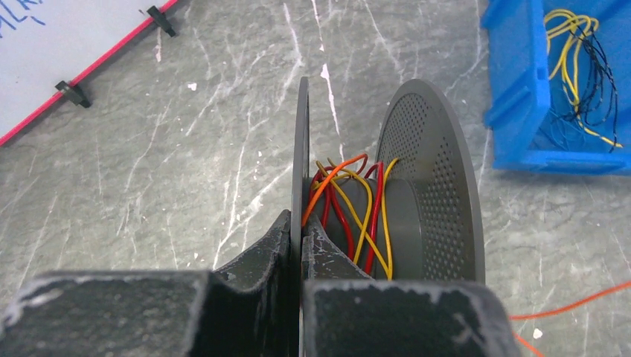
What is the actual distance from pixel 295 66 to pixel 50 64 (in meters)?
0.306

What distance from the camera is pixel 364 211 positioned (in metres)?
0.163

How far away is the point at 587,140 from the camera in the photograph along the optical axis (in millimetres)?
372

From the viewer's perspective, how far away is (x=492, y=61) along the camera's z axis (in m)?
0.398

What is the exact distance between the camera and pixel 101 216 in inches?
15.84

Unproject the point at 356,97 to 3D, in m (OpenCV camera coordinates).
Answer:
(0.054, -0.106, 0.411)

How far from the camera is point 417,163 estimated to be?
16.3 cm

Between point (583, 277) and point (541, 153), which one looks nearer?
point (541, 153)

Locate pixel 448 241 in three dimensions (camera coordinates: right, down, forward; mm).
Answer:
(55, 25, 131)

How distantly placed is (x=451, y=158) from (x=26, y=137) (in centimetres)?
54.3

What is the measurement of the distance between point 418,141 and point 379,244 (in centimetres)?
5.5

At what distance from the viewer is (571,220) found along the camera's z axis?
1.185 ft

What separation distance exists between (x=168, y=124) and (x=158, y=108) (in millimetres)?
28

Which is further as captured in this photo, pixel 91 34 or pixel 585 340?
pixel 91 34

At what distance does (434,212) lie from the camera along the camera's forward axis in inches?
5.65

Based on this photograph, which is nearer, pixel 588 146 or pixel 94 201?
pixel 588 146

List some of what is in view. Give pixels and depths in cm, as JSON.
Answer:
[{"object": "dark grey two-disc spool", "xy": [417, 193], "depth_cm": 16.1}, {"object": "table", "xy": [573, 301], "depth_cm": 34.4}]

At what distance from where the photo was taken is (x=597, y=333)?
1.102 feet
